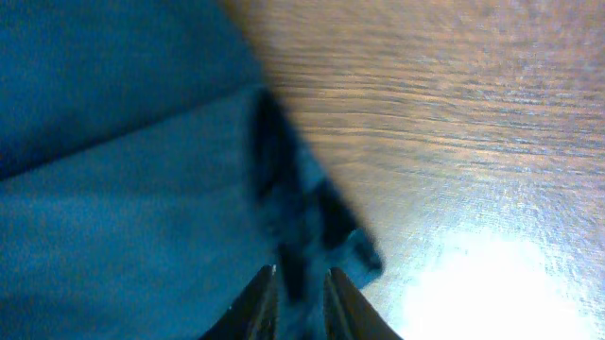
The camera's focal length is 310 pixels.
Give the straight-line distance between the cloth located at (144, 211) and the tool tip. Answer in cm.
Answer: 11
